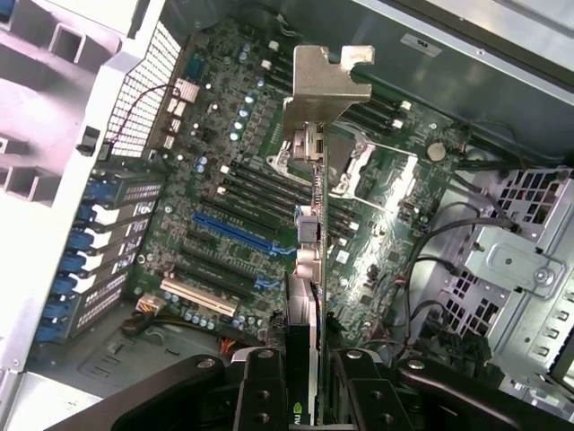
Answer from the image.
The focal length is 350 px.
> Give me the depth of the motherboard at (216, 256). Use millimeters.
It's about 392 mm away.
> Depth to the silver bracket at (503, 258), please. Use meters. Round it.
0.31 m or so.
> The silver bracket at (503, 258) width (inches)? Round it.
Roughly 2 in.
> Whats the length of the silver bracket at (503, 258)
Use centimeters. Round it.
My estimate is 9 cm.
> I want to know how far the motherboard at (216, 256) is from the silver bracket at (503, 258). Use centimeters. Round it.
Roughly 28 cm in a straight line.
